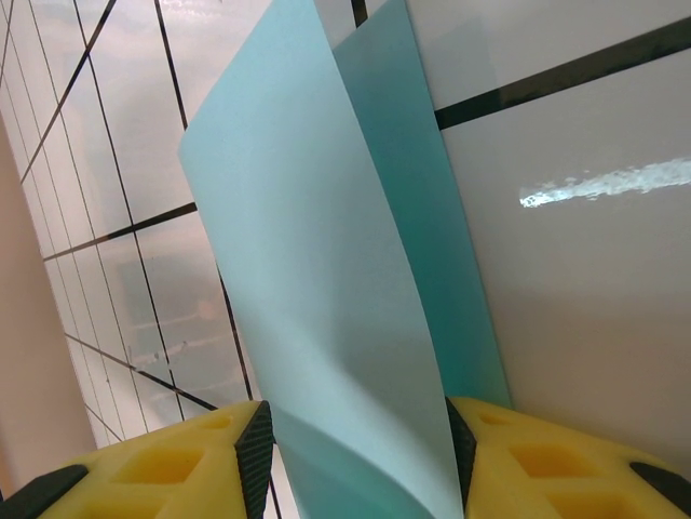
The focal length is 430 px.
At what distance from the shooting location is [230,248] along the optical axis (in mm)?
156

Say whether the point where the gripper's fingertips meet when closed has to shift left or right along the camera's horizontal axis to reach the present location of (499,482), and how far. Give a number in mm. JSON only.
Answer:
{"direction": "right", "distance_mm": 20}

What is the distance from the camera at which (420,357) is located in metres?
0.098

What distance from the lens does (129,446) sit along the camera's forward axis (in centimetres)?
7.0

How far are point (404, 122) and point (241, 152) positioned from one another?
0.172ft

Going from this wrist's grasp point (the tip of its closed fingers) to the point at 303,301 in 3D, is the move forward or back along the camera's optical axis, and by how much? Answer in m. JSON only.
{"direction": "forward", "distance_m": 0.040}

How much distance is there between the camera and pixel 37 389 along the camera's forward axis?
0.626 metres

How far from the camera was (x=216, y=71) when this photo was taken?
0.142 meters

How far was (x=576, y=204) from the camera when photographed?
0.071 meters

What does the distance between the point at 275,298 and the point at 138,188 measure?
127mm

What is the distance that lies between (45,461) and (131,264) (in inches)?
22.35

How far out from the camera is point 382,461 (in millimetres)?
124

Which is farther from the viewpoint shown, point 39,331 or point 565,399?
point 39,331

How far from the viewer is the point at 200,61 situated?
14.9 centimetres

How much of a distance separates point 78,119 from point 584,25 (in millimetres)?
309

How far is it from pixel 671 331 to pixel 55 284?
61.6 cm

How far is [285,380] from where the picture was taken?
155mm

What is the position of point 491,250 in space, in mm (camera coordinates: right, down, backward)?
(29, -3, -85)

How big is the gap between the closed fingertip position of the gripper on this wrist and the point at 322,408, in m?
0.051

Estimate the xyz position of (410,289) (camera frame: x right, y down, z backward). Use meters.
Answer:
(0.014, 0.005, -0.092)

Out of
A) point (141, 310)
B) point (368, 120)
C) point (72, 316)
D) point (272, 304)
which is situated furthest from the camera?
point (72, 316)

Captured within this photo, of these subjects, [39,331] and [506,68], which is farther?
[39,331]

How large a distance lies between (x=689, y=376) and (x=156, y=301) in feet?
0.802

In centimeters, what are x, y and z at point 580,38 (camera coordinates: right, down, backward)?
(3.6, -3.5, -6.5)

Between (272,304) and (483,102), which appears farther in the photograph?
(272,304)

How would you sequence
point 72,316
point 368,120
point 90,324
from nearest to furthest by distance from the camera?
point 368,120 → point 90,324 → point 72,316

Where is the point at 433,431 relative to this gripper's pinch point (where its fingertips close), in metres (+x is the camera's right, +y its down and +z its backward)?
(0.020, 0.007, -0.011)
